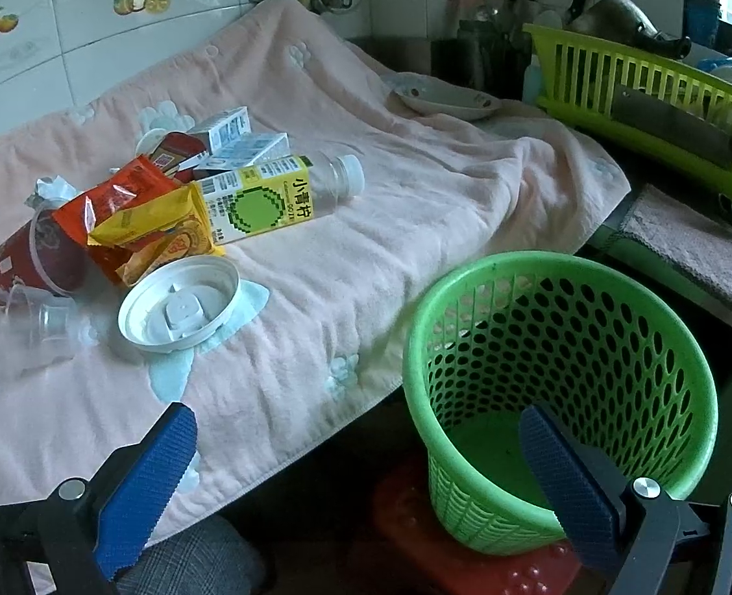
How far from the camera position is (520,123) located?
53.0 cm

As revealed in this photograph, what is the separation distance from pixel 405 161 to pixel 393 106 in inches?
8.41

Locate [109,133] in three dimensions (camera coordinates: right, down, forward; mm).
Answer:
(-396, -255, 489)

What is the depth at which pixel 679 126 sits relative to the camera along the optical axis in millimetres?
375

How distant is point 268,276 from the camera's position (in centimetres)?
30.2

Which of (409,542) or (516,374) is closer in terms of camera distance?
(409,542)

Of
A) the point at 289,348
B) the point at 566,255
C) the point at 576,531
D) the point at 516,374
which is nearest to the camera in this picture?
the point at 576,531

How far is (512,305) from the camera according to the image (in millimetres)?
393

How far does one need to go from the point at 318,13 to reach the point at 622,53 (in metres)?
0.582

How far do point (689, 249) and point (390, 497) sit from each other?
0.439 meters

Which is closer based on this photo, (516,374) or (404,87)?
(516,374)

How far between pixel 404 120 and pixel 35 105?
583 mm

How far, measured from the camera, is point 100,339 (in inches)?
10.04

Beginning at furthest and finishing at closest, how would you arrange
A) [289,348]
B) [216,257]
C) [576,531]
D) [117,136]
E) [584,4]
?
1. [584,4]
2. [117,136]
3. [216,257]
4. [289,348]
5. [576,531]

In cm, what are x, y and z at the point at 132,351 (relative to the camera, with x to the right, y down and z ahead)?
(-16.5, 3.9, 24.6)

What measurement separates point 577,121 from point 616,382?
39.1 cm

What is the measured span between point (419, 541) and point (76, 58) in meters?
0.829

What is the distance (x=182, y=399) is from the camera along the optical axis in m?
0.220

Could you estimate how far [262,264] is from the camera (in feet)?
1.031

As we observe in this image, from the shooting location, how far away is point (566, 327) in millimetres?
392

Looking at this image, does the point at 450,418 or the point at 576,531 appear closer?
the point at 576,531

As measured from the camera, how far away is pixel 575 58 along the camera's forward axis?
44.4 cm

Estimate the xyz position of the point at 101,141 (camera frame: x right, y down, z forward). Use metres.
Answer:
(-0.407, -0.242, 0.484)
